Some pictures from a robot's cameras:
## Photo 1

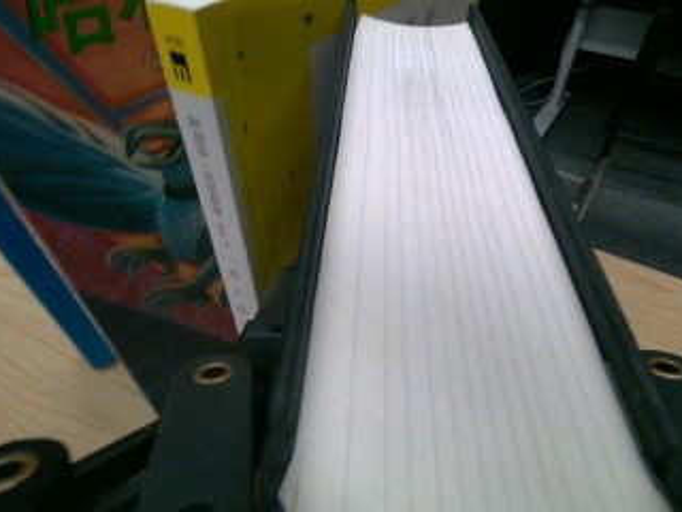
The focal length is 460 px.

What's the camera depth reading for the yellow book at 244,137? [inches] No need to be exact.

6 in.

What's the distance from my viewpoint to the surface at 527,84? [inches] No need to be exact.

73 in.

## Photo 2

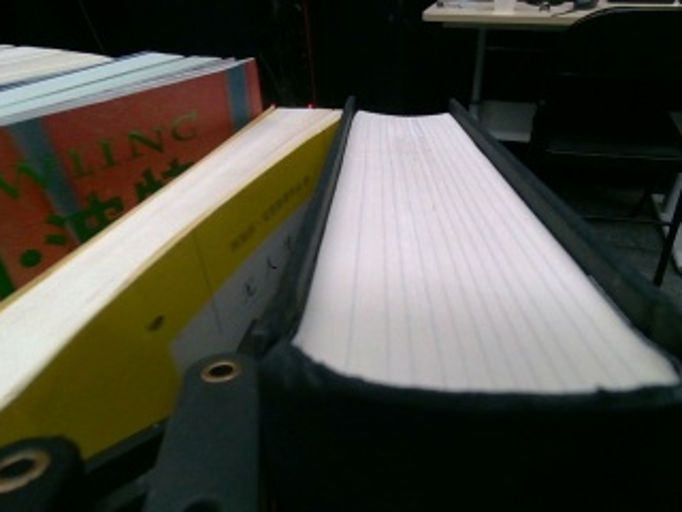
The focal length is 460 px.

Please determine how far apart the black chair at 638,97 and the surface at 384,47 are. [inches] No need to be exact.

33 in.

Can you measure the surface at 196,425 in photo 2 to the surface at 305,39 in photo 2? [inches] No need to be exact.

78 in.

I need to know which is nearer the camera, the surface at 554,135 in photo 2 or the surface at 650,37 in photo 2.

The surface at 650,37 in photo 2.

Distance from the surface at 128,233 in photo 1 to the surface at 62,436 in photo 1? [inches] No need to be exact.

6 in.

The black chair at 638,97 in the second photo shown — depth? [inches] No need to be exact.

57 in.

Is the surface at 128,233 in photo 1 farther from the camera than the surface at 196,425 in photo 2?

Yes.

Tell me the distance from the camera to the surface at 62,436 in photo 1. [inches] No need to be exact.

11 in.

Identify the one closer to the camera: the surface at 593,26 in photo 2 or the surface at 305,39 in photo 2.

The surface at 593,26 in photo 2.

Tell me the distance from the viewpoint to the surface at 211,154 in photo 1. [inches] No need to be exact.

6 in.

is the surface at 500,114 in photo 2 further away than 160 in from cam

No.

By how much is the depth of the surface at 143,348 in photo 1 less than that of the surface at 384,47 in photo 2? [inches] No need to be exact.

49 in.

